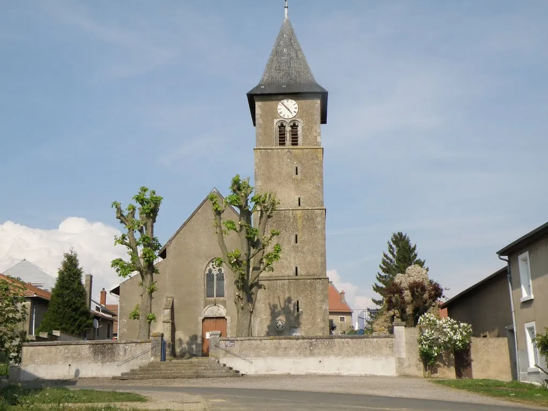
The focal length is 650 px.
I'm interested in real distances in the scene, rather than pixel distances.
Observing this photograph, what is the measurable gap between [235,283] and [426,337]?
832 cm

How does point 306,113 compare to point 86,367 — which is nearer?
point 86,367

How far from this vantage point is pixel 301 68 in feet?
119

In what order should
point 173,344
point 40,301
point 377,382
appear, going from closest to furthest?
point 377,382
point 173,344
point 40,301

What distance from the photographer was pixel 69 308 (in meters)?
37.2

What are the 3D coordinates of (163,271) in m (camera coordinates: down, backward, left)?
(3.31, -32.75, 5.58)

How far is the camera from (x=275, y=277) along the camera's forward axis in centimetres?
3156

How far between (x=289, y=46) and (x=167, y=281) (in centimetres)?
1502

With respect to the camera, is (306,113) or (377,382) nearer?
(377,382)

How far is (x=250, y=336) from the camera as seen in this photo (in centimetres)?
2512

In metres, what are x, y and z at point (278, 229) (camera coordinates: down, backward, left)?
(1.19, -32.44, -0.23)

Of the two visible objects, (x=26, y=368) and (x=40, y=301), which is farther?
(x=40, y=301)

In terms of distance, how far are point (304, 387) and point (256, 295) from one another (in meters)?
8.74

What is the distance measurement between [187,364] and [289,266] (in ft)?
28.0

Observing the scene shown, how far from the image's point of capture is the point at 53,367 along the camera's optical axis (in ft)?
82.1

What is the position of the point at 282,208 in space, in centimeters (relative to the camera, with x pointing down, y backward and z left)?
(18, -3272, -45)

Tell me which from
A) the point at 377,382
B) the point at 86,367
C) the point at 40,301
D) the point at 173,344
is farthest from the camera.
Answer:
the point at 40,301

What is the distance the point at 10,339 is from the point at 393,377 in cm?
1361

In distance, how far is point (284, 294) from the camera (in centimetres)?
3130

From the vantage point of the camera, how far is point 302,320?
3077 cm

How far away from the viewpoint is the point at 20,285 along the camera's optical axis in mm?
16984

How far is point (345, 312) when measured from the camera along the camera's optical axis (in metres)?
79.2

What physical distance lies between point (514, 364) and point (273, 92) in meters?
18.5
